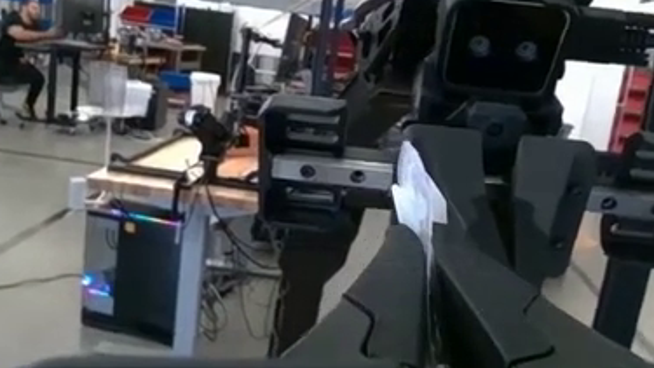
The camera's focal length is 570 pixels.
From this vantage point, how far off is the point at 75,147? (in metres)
5.06 meters
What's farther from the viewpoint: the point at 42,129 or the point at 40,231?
the point at 42,129
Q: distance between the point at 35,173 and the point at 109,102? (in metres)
1.03 meters
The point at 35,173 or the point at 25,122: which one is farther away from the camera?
the point at 25,122
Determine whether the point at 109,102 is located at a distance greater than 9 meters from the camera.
no
